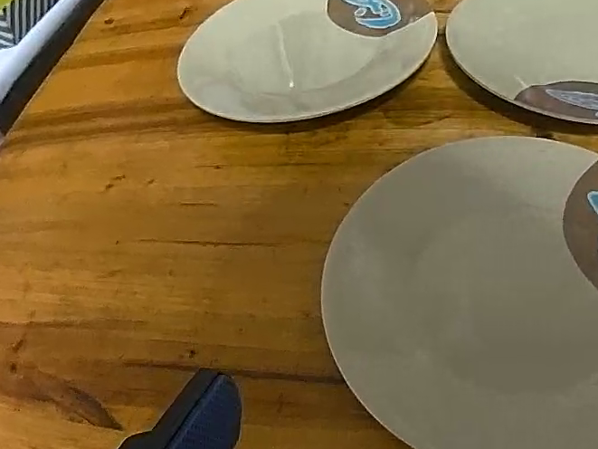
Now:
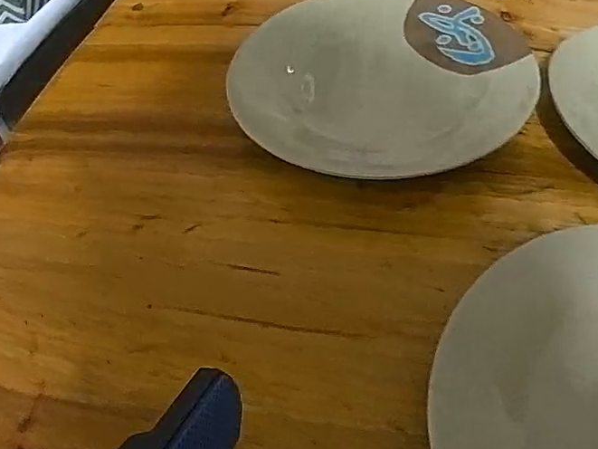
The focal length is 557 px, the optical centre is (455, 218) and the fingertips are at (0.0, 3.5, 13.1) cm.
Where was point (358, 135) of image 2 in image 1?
[285, 94]
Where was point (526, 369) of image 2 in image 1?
[414, 258]
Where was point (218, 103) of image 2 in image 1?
[174, 86]
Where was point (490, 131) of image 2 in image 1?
[391, 76]
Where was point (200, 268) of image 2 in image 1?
[157, 209]
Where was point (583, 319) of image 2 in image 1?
[468, 217]
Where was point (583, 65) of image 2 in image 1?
[478, 15]
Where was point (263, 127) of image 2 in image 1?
[208, 98]
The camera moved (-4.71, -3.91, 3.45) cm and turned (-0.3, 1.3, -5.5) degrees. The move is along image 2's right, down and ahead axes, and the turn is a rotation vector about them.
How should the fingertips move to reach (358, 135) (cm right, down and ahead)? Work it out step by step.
In image 1: (285, 94)
Lens distortion: too large to triangulate
Estimated depth ~ 24.4 cm
Right of the camera = (x - centre x) * depth / focal length = (358 - 455) * 24.4 / 557 = -4.2 cm
Down from the camera = (y - centre y) * depth / focal length = (135 - 218) * 24.4 / 557 = -3.6 cm
From the fingertips = (right, down, depth) - fingertips = (-4.2, -3.6, 24.4) - (0.0, 3.5, 13.1) = (-4.2, -7.1, 11.3) cm
If I closed now, would that point be between the fingertips? no
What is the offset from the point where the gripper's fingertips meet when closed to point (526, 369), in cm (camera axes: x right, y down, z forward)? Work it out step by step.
In image 1: (414, 258)
Lens distortion: small
Corrected for the turn = (414, 258) rotated by (0.3, -1.3, 5.5) degrees = (398, 250)
Parallax in x = 398 - 526 = -128 px
Pixels from centre = 398 - 455 = -57 px
Depth = (focal length * move right - pixels from centre * move ahead) / parallax = (557 * (-4.71) - (-57) * 3.45) / (-128) = (-2623.47 - (-196.65)) / (-128) = -2426.82 / (-128) = 19.0 cm
Right of the camera ~ 2.5 cm
Down from the camera ~ 5.3 cm
From the fingertips = (right, down, depth) - fingertips = (2.5, 5.3, 19.0) - (0.0, 3.5, 13.1) = (2.5, 1.8, 5.9) cm
If I closed now, would that point be between the fingertips? no
